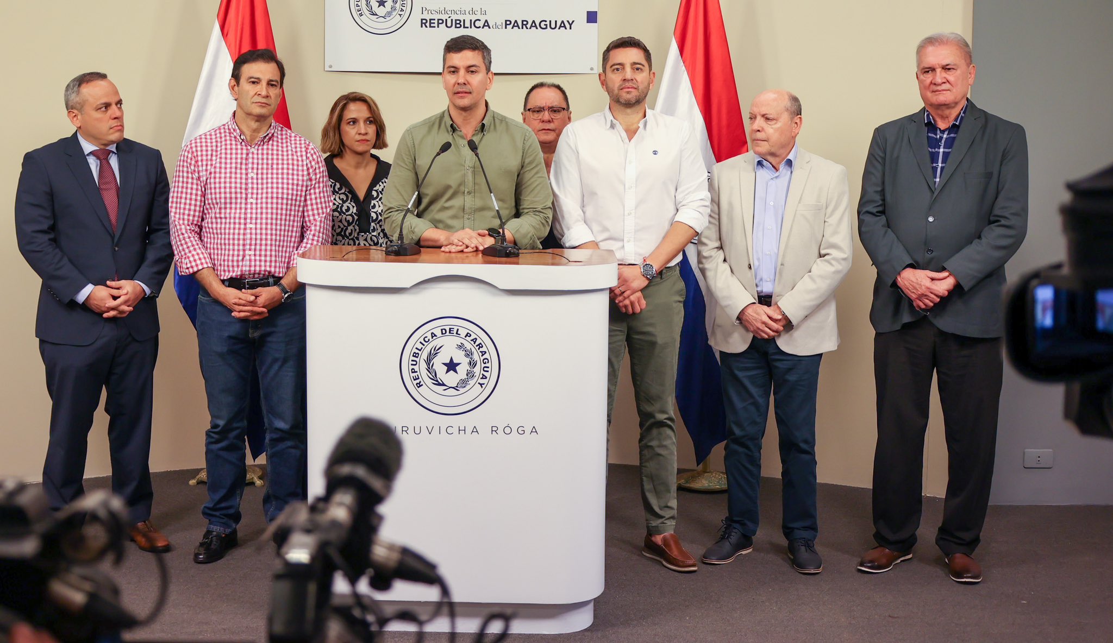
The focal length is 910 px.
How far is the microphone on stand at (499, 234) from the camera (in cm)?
238.1
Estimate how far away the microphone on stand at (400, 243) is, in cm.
240.4
